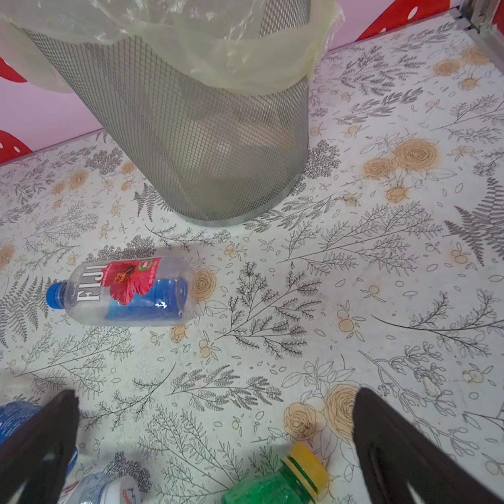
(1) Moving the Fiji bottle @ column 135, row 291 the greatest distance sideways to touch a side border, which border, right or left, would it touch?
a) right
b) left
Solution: a)
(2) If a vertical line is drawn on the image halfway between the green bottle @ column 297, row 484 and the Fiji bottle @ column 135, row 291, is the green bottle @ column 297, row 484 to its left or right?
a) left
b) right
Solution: b)
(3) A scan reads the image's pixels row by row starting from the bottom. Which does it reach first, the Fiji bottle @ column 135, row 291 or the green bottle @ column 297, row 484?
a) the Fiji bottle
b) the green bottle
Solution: b)
